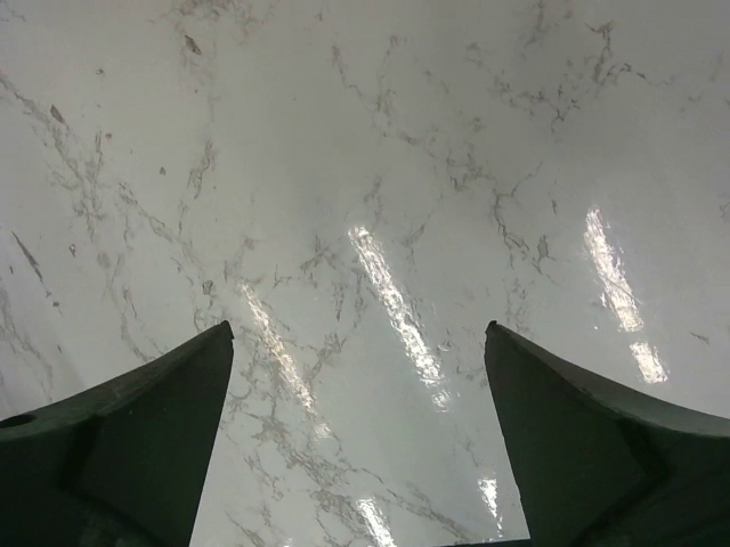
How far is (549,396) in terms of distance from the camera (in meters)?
0.099

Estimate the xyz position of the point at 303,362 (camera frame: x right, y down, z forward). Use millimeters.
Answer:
(-39, 59, 297)

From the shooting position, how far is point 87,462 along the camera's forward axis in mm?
72

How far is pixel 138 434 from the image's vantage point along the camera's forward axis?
88 mm

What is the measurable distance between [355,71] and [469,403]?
0.645 feet

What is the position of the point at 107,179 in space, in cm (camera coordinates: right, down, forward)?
(-17.9, -6.7, 31.1)

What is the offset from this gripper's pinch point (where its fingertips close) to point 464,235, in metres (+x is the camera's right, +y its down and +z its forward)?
(0.056, -0.041, 0.086)

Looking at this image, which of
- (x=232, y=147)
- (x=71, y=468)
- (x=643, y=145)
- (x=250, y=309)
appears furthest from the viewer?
(x=250, y=309)

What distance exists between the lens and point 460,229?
235 millimetres

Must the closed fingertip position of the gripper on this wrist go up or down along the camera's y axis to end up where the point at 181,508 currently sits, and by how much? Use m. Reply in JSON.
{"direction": "down", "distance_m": 0.037}

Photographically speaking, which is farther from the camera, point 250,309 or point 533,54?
point 250,309

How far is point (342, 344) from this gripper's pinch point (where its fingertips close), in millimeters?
135

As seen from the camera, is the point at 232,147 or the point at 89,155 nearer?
the point at 232,147

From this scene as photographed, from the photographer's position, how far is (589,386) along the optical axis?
9.2 centimetres

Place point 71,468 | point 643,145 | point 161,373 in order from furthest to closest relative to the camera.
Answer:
point 643,145 > point 161,373 > point 71,468

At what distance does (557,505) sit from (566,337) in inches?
5.98

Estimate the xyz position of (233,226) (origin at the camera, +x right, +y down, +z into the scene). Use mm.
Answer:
(-83, -31, 285)

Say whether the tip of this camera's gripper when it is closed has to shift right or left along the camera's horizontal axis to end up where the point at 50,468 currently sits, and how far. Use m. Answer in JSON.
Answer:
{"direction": "left", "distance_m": 0.043}

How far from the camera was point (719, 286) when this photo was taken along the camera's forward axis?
20.1 centimetres

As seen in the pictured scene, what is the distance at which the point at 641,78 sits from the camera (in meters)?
0.189

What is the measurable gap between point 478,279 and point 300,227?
0.108 meters

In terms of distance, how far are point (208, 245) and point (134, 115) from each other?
0.315ft

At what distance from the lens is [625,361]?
225 mm

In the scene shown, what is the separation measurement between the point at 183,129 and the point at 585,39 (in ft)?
0.742

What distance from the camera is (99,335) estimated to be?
36.3 cm
